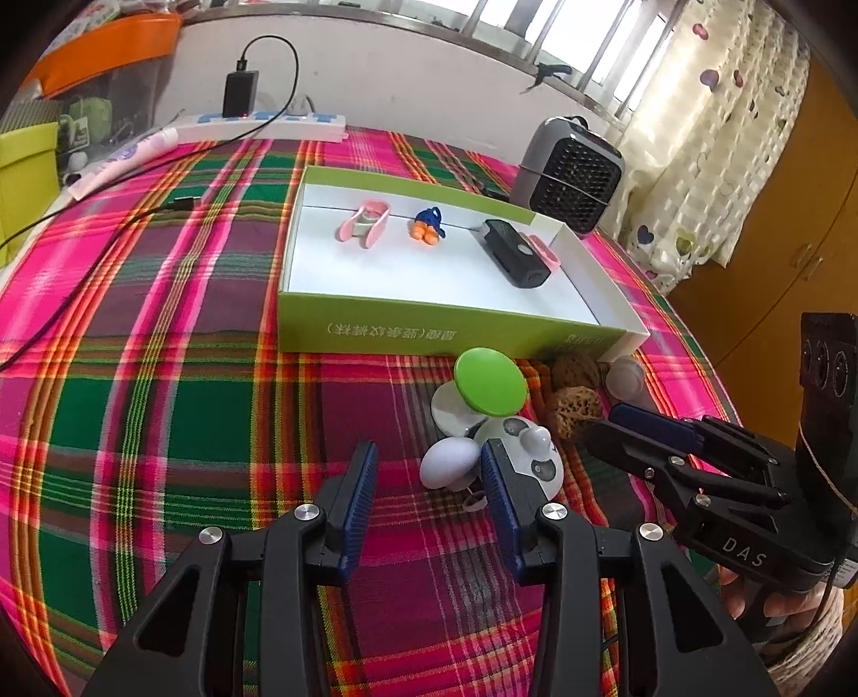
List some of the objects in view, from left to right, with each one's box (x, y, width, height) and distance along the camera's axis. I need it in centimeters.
white power strip: [170, 111, 177, 33]; 31.3 cm
green white cardboard box: [278, 166, 370, 195]; 19.1 cm
pink plastic clip: [337, 200, 53, 49]; 20.7 cm
blue orange toy: [410, 206, 36, 39]; 22.8 cm
green round lid: [454, 347, 73, 70]; 13.2 cm
white panda toy: [474, 416, 90, 84]; 12.8 cm
black plastic device: [482, 219, 69, 69]; 22.3 cm
gray portable heater: [509, 116, 115, 119]; 28.2 cm
pink plastic clip: [527, 235, 34, 38]; 25.2 cm

